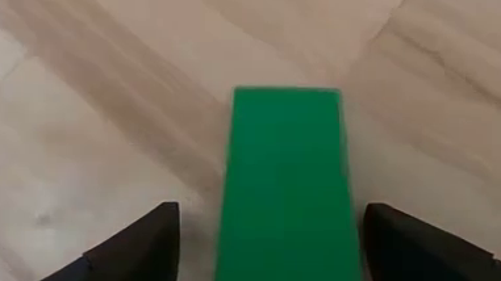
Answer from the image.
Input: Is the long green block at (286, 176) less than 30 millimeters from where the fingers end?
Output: yes
